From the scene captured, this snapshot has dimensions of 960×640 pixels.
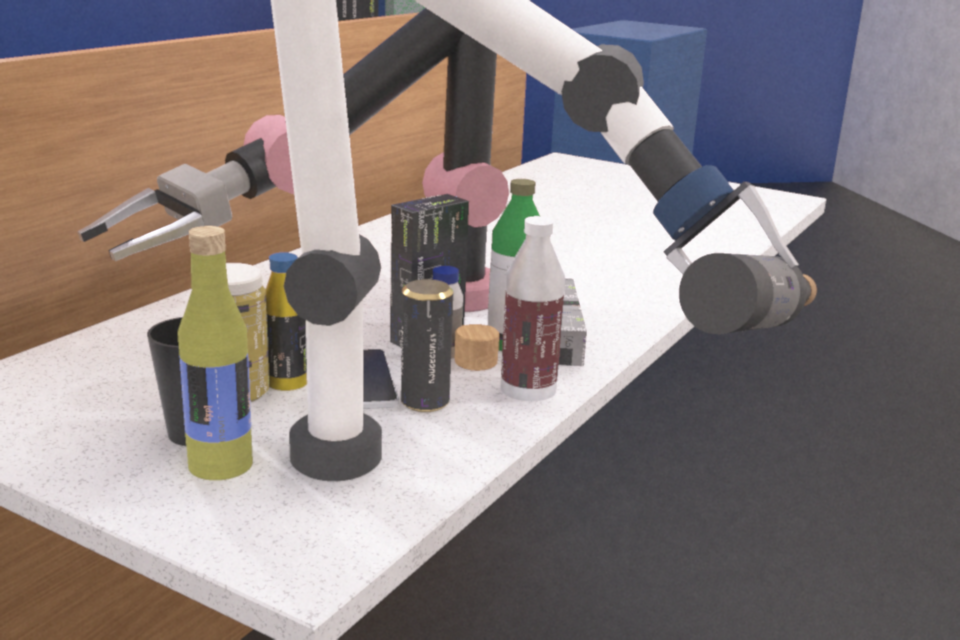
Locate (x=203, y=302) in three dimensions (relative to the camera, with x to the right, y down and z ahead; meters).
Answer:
(-0.241, -0.015, 0.900)

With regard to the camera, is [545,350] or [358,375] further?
[545,350]

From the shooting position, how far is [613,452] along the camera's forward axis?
2.522 m

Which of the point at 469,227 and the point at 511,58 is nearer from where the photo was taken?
the point at 511,58

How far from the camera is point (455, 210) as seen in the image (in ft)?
4.000

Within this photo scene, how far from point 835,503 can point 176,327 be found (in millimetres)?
1774

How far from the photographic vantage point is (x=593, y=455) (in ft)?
8.215

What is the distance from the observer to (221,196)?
1.191 meters

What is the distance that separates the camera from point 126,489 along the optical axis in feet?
3.060

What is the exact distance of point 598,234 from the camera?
1720mm

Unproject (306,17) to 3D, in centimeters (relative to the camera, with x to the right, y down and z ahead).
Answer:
(-13.8, -24.1, 82.3)

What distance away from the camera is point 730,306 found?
75.1cm

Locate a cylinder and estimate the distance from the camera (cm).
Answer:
(476,347), 118.7 cm

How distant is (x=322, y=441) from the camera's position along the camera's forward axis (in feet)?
3.144

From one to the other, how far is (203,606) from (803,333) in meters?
2.209

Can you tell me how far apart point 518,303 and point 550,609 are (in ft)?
3.374

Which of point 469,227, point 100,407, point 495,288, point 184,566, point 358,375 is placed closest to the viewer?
point 184,566

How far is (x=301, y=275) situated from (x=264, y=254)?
2.592 ft
